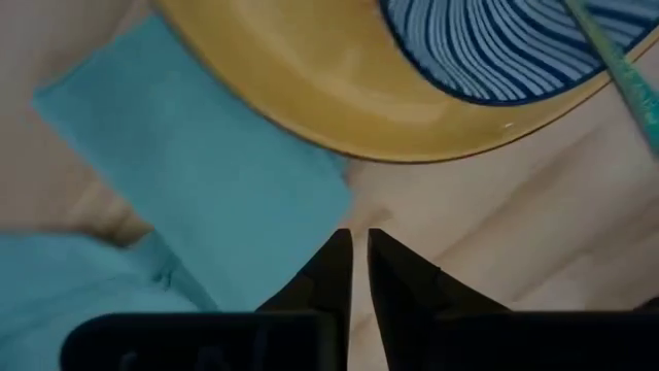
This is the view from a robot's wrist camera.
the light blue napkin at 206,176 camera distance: 16.6cm
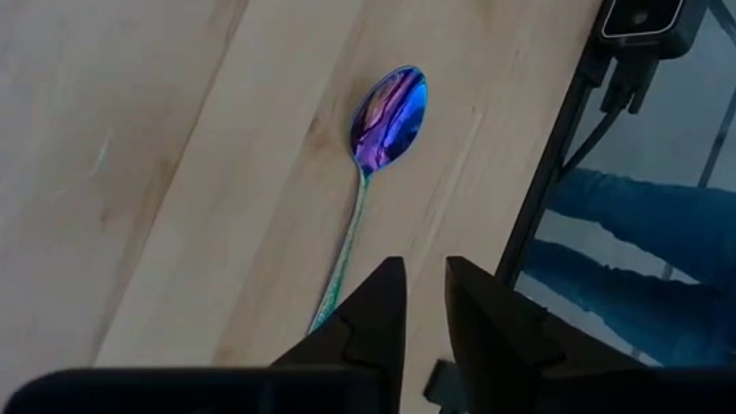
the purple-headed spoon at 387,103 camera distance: 21.0cm
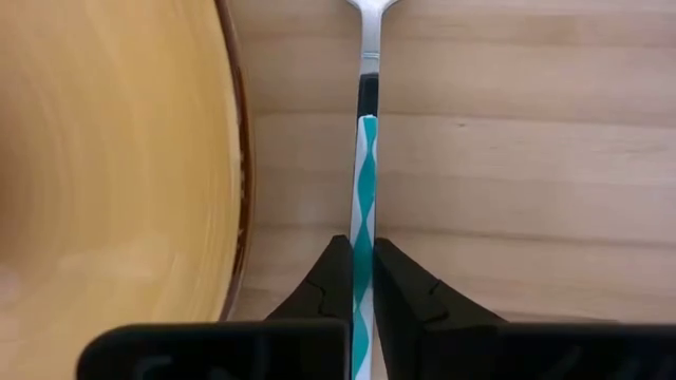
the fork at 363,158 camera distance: 10.3cm
